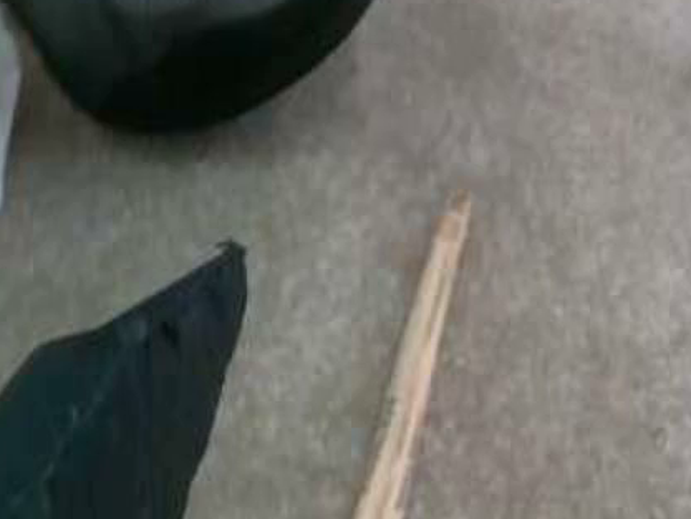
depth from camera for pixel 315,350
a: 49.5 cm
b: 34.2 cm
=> b
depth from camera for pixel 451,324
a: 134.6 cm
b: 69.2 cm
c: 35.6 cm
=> c
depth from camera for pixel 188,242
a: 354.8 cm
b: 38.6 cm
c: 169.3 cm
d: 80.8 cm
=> b
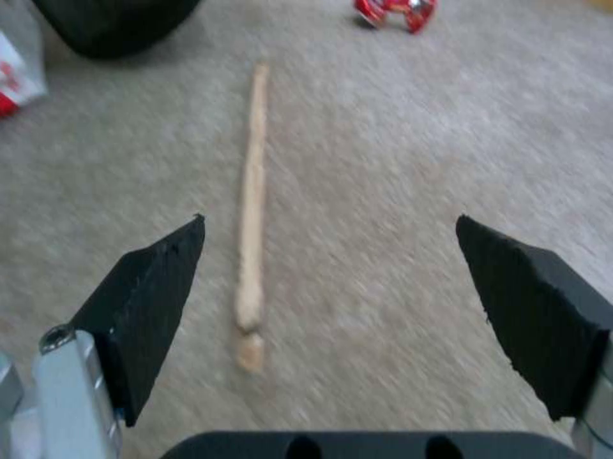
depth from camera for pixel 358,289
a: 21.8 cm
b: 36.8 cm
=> a
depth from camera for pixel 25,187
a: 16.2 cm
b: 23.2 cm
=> b
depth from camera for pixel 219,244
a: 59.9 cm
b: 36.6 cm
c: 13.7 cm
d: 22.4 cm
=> d
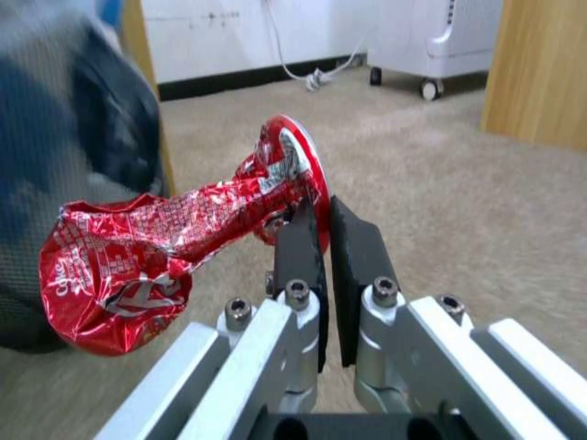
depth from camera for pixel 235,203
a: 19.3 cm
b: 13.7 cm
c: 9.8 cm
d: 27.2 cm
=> b
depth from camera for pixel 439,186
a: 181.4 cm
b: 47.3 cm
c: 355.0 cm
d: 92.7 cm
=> b
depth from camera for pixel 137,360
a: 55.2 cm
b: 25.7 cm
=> b
